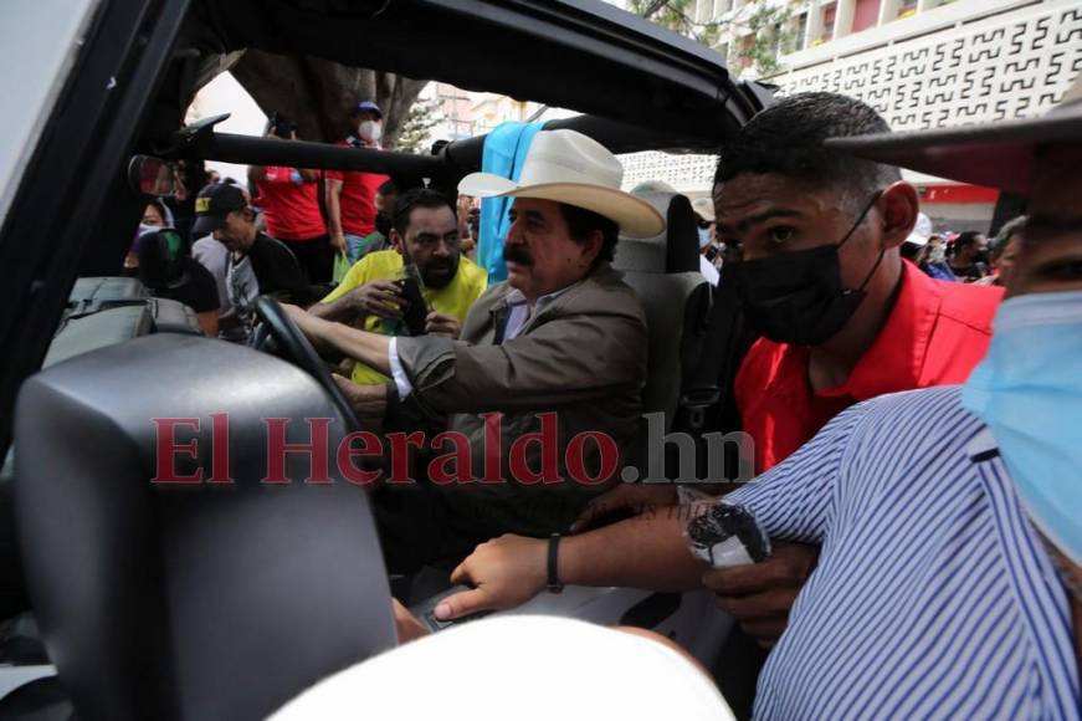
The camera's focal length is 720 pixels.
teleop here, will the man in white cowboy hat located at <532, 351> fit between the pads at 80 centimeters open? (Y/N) Y.
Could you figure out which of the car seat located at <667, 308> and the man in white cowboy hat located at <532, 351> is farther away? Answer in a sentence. Between the car seat located at <667, 308> and the man in white cowboy hat located at <532, 351>, the one lying at greater depth is the car seat.
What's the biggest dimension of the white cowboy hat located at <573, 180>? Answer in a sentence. The true length of the white cowboy hat located at <573, 180>, not its pixel size, is 35 centimeters.
